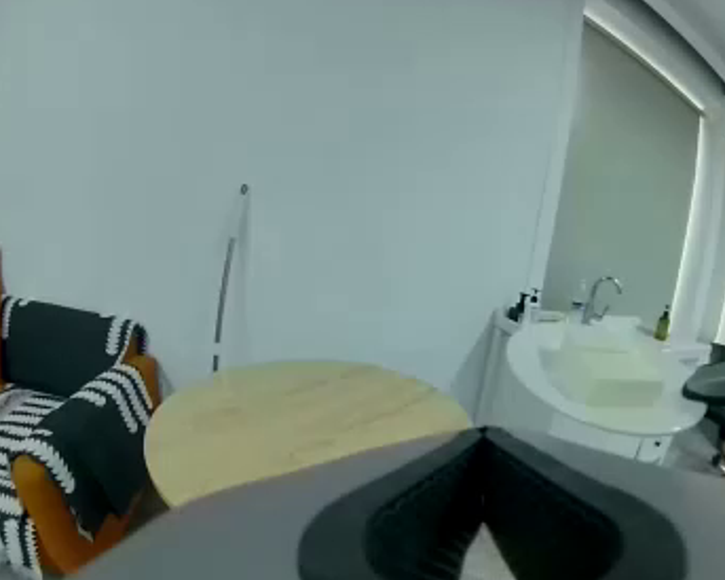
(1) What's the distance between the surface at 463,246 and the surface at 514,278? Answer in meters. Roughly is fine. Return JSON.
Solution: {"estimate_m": 0.3}
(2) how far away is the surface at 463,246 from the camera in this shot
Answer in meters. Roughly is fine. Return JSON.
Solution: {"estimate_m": 1.2}
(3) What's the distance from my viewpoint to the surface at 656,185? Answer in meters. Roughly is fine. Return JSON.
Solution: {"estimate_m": 1.4}
